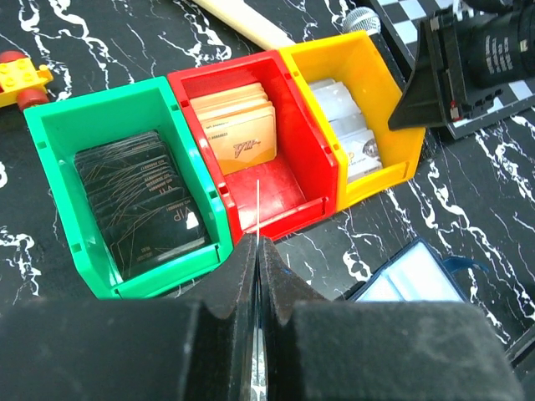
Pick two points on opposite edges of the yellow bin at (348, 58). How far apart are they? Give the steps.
Real size ≈ 18.3 cm
Endpoints: (332, 37), (387, 187)
Size in the image = √((387 - 332)² + (187 - 37)²) = 160 px
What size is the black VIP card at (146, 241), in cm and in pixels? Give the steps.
Real size ≈ 8.4 cm
Endpoints: (113, 256), (201, 217)
Size in the image = √((201 - 113)² + (256 - 217)²) = 96 px
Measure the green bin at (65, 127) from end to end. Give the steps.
Real size ≈ 18.2 cm
Endpoints: (101, 92), (167, 289)
Size in the image = √((167 - 101)² + (289 - 92)²) = 208 px
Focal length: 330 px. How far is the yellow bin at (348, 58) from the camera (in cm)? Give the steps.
Depth = focal length · real size / size in the image = 330 · 18.3 / 160 = 37.7 cm
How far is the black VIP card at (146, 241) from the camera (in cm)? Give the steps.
Depth = focal length · real size / size in the image = 330 · 8.4 / 96 = 28.9 cm
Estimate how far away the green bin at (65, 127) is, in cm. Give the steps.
Depth = focal length · real size / size in the image = 330 · 18.2 / 208 = 28.9 cm
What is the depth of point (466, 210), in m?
0.440
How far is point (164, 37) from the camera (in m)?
0.404
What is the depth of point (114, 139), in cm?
33.4
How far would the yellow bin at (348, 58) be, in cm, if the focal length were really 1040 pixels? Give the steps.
Depth = focal length · real size / size in the image = 1040 · 18.3 / 160 = 119.0 cm
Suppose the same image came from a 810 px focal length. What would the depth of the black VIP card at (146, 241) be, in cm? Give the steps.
Depth = focal length · real size / size in the image = 810 · 8.4 / 96 = 70.9 cm
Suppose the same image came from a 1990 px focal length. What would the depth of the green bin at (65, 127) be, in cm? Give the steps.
Depth = focal length · real size / size in the image = 1990 · 18.2 / 208 = 174.1 cm
